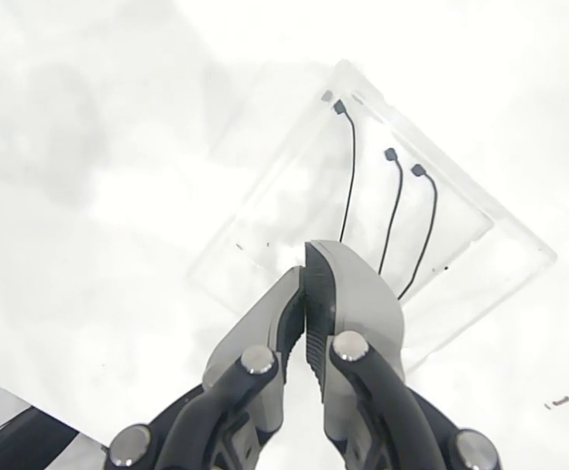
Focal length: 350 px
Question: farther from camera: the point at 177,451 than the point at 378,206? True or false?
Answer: False

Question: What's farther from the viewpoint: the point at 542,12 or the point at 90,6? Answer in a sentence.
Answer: Ranking the point at 542,12 and the point at 90,6 by depth, the farther comes out as the point at 90,6.

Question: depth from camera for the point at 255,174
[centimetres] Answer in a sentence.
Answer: The point at 255,174 lies at roughly 15.6 centimetres from the camera.

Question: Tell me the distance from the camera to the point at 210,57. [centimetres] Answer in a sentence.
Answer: The estimated depth of the point at 210,57 from the camera is 14.7 centimetres.

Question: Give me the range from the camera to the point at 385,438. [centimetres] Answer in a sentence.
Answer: The estimated depth of the point at 385,438 from the camera is 6.5 centimetres.

